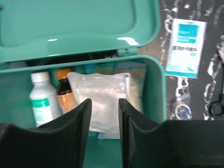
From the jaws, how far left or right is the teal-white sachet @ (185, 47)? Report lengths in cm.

14.3 cm to the right

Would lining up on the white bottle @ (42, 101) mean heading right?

no

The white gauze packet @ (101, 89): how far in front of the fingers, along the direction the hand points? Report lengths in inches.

roughly 1.8 in

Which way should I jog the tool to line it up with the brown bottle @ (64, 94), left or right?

left

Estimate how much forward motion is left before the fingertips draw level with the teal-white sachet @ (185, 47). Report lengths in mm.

roughly 125 mm

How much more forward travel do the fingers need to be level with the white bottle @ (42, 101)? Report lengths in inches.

roughly 1.8 in

